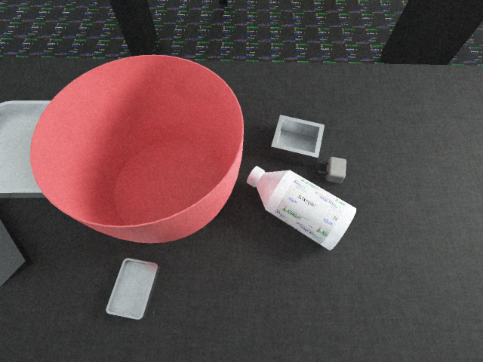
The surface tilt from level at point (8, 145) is 0 degrees.
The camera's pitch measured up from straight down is 27 degrees.
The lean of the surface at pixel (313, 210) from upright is 68 degrees.
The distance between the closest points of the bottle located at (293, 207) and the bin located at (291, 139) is 1.5 in.
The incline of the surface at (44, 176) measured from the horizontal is 89 degrees.
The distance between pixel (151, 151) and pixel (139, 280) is 8.3 in.
